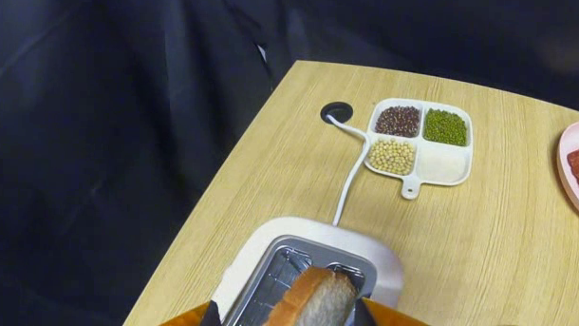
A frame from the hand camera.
For my depth test, please say which of the spot at pixel (238,305) and the spot at pixel (141,62) is the farther object.
the spot at pixel (141,62)
Of the spot at pixel (177,38) and the spot at pixel (279,105), which is a longer way from the camera?
the spot at pixel (177,38)
Report the point-to-point distance between the spot at pixel (495,38) and the spot at pixel (31,178).
about 101.4 cm
What is the distance between the camera and the spot at pixel (302,139)?
about 50.9 cm
